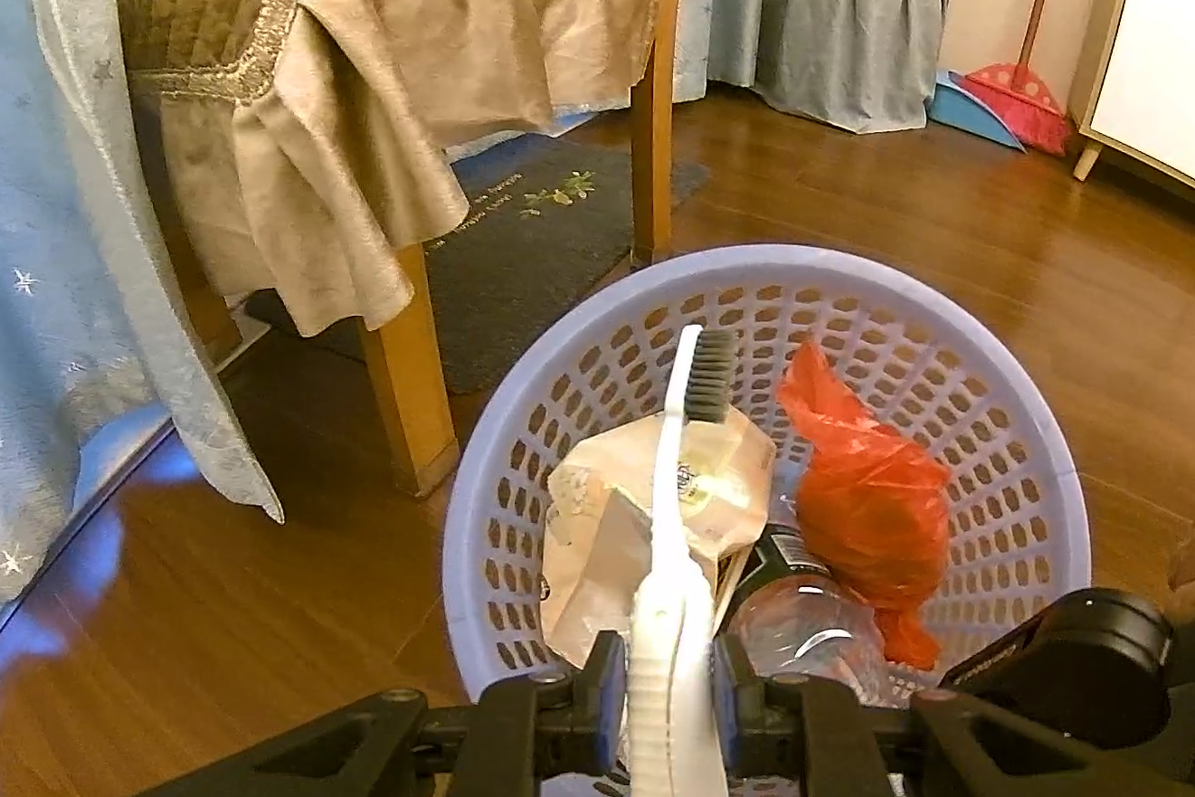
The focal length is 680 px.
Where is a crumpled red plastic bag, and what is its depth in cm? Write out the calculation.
Location: (871, 508)
Endpoints: (796, 517), (947, 494)
Apparent size = sqrt((947 - 796)^2 + (517 - 494)^2) = 153 px
Physical size: about 6.4 cm
Distance from the camera = focal length * physical size / apparent size = 680 * 6.4 / 153 = 28.4 cm
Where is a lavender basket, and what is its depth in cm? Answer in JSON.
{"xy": [1044, 452], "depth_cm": 22.4}
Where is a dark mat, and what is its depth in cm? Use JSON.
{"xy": [526, 245], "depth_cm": 74.1}
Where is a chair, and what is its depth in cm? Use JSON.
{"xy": [401, 137], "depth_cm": 24.0}
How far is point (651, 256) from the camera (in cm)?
71.3
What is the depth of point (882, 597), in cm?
28.2
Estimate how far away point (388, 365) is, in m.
0.40
